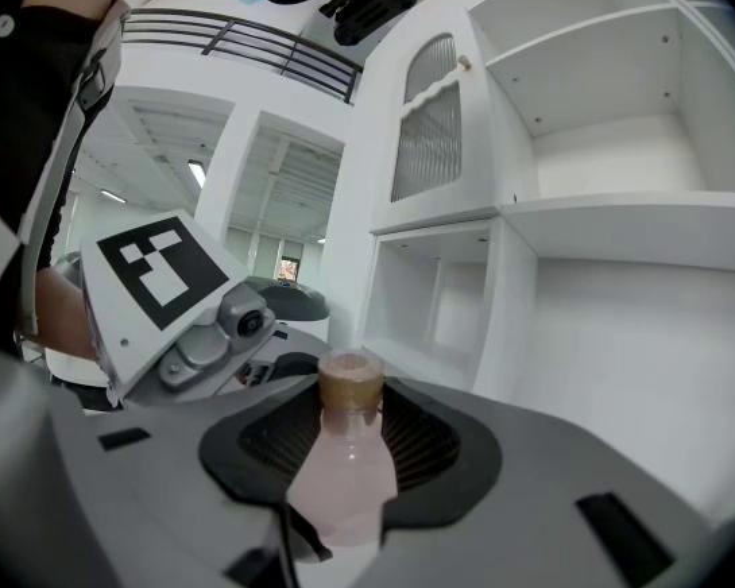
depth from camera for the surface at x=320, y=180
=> about 272.2 centimeters
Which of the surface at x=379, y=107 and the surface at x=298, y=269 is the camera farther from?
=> the surface at x=298, y=269
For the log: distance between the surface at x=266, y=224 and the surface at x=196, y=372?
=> about 563.8 centimeters
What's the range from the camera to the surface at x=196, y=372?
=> about 7.4 centimeters
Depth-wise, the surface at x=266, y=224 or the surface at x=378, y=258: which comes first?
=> the surface at x=378, y=258
